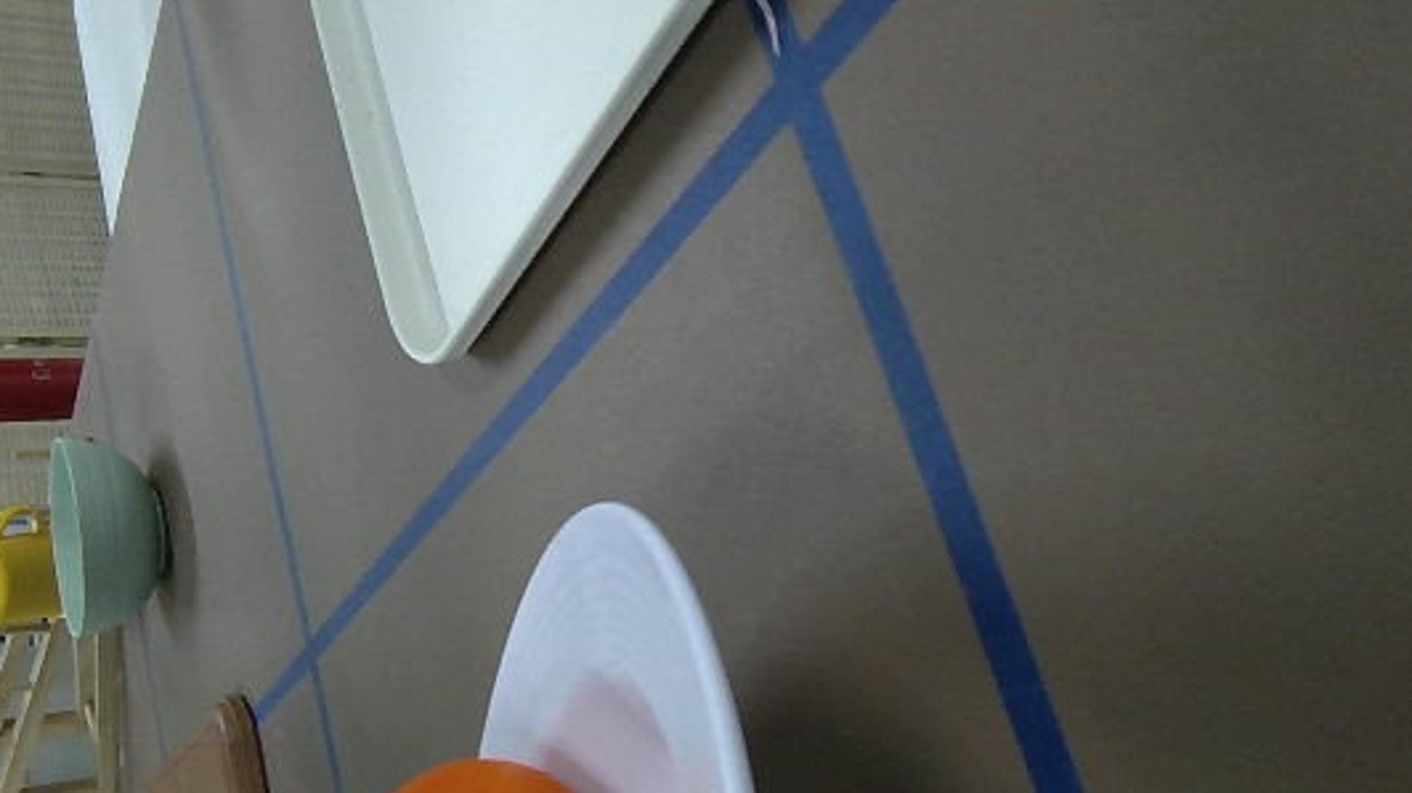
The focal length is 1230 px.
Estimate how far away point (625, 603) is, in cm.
21.3
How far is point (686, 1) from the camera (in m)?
0.257
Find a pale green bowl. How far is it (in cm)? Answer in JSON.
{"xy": [104, 505], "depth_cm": 77.9}
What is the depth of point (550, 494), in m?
0.355
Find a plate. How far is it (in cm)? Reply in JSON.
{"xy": [611, 698], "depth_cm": 23.0}
